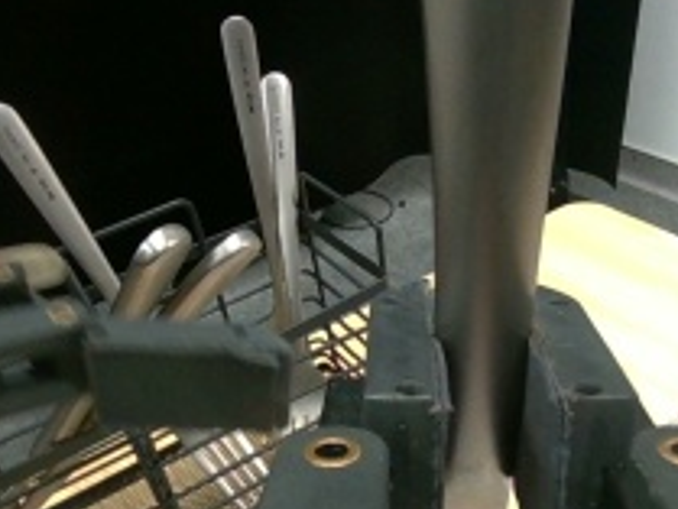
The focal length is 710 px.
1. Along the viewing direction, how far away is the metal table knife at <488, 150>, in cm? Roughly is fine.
6 cm
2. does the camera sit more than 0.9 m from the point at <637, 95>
Yes
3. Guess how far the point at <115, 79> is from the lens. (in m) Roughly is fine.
1.16 m
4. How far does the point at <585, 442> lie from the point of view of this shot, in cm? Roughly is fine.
7 cm
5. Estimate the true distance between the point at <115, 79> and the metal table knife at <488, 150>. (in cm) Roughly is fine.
119 cm
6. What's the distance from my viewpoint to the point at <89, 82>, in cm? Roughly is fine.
114 cm
